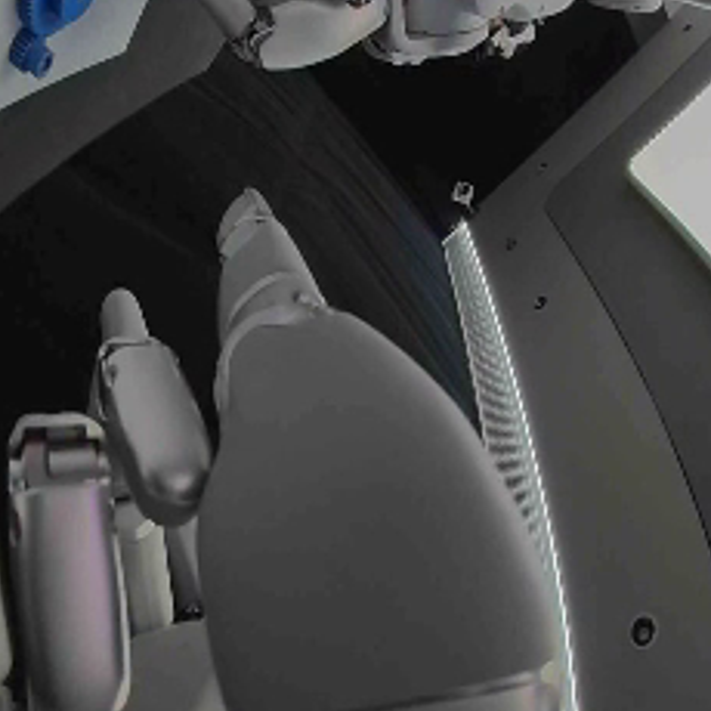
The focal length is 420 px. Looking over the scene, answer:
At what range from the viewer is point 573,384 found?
2063 mm

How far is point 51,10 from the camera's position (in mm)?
147

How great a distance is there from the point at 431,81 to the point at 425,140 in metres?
0.345

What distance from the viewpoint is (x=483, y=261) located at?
2.960 meters

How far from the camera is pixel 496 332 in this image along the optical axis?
2.584 metres

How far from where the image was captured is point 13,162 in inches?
9.36

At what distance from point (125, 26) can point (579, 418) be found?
217.4cm

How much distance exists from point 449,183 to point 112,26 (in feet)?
10.283

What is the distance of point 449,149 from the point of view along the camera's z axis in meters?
2.970

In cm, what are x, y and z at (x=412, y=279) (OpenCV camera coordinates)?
(31.4, -32.5, 227.9)

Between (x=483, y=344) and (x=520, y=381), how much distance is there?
1.224 ft

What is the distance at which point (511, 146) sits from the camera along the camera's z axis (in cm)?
302.6

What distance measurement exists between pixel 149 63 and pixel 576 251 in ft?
8.382

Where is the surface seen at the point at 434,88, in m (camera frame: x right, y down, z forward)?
(0.599, -1.444, 2.686)

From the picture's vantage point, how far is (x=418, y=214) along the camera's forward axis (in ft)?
10.152

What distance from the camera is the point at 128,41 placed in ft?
0.961

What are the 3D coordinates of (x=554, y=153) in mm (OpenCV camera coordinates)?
(1535, -1178, 2905)
